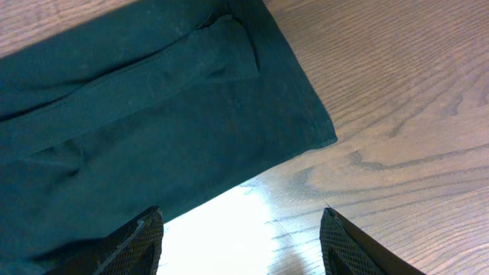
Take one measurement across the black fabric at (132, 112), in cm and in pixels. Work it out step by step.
Real span ≈ 25.0 cm
Edge pixels: (93, 20), (176, 216)
Span in pixels = √((176 - 93)² + (216 - 20)²) = 213 px
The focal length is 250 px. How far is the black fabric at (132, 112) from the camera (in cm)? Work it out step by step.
Depth = focal length · real span / span in pixels = 250 · 25.0 / 213 = 29.3 cm
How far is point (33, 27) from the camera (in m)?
0.284
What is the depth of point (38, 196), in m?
0.301
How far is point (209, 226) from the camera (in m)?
0.306
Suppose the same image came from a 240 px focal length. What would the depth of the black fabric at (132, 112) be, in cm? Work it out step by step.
Depth = focal length · real span / span in pixels = 240 · 25.0 / 213 = 28.2 cm
